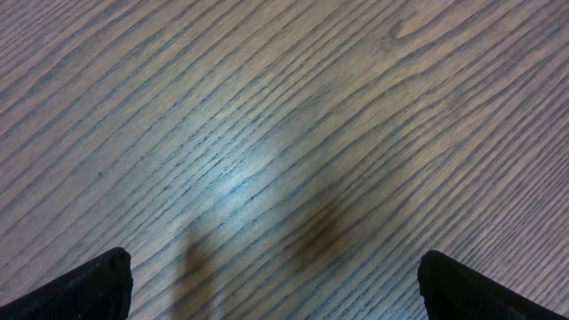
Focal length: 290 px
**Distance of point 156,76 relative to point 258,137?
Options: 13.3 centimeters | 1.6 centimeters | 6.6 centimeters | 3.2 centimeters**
6.6 centimeters

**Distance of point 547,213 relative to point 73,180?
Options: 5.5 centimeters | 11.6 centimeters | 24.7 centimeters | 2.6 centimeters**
24.7 centimeters

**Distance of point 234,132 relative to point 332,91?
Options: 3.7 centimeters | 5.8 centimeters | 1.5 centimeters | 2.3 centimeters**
5.8 centimeters

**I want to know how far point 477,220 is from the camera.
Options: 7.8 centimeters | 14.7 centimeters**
14.7 centimeters

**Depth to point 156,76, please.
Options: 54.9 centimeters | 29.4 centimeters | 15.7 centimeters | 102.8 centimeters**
15.7 centimeters

